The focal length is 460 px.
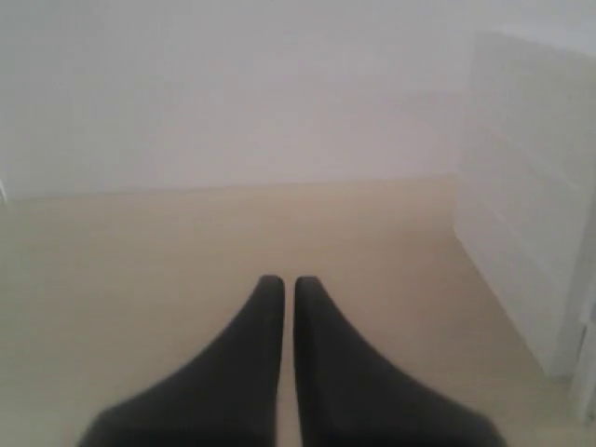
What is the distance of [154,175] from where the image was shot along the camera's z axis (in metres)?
0.52

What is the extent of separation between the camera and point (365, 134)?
1.662 ft

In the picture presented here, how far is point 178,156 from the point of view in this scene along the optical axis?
1.681 feet

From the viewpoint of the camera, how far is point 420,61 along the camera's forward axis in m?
0.47

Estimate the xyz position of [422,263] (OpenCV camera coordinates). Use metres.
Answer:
(0.102, 0.049, 0.370)

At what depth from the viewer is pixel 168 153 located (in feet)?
1.67

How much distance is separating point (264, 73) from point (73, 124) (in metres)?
0.21

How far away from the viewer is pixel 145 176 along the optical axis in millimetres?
522

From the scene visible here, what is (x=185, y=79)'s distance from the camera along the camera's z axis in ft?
1.56

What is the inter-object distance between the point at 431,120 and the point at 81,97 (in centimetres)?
37.2

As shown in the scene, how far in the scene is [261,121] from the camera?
49.7 centimetres

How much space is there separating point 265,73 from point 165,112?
11.5cm

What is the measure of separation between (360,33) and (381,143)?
12.0 centimetres

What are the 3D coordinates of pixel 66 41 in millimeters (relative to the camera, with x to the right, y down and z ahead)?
(-226, -159, 455)

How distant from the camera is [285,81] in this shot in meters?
0.48

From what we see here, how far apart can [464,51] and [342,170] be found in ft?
0.57

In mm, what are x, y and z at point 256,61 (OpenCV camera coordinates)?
(-40, -144, 468)

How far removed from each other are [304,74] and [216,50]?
92 millimetres
